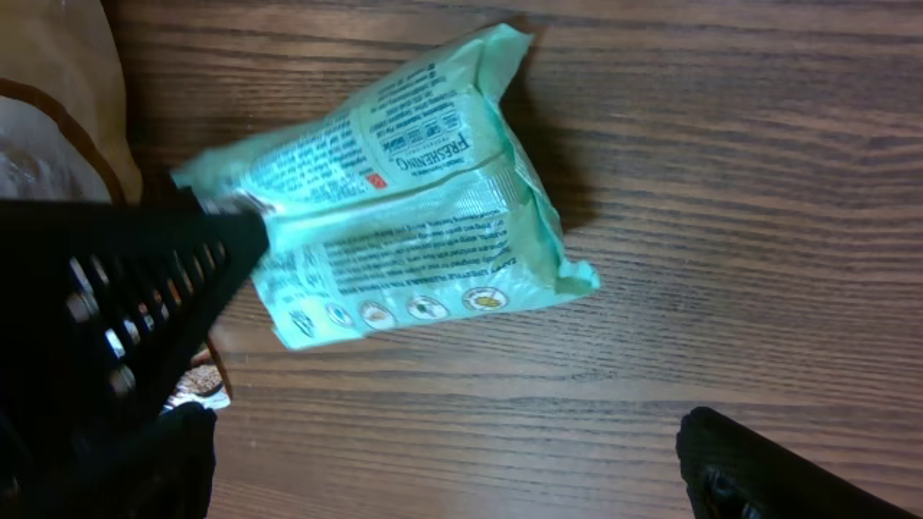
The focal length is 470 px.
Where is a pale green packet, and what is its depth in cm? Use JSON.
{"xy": [392, 188], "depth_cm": 12.7}
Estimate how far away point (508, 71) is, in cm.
12.3
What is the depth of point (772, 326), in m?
0.149
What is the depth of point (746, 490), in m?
0.074
